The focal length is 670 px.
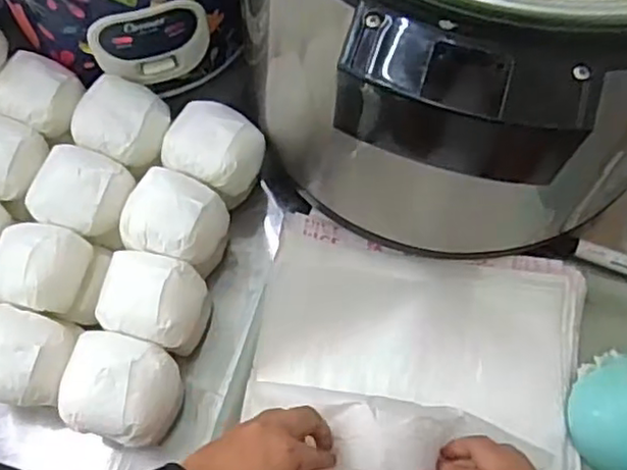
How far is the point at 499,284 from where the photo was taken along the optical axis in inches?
23.31

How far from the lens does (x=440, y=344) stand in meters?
0.57

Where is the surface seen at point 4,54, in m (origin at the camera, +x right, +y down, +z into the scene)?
(-0.272, -0.159, 0.576)

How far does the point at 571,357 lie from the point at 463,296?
0.10 m

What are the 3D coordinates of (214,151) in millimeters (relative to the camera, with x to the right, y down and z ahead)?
(-82, -69, 551)

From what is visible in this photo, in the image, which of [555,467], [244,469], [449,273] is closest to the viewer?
[244,469]

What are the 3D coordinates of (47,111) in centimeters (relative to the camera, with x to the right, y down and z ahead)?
(-23.1, -10.7, 57.0)

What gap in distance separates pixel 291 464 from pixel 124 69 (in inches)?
14.52

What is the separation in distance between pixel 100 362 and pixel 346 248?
23.5 cm

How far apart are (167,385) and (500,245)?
0.30 m

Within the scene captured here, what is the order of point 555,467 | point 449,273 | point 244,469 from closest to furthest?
point 244,469, point 555,467, point 449,273

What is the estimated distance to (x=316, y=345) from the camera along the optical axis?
0.57 m

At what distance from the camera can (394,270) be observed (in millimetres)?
590

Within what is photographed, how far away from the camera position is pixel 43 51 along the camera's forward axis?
1.995ft

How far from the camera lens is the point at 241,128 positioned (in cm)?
56.5

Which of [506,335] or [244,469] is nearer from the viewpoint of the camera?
[244,469]

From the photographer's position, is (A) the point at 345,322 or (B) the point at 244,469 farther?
(A) the point at 345,322

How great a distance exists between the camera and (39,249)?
0.51 metres

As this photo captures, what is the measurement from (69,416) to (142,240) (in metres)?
0.14

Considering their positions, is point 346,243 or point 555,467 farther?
point 346,243

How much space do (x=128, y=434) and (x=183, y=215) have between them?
0.17 m

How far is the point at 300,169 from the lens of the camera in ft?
1.94

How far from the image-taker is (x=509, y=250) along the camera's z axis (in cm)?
59.5
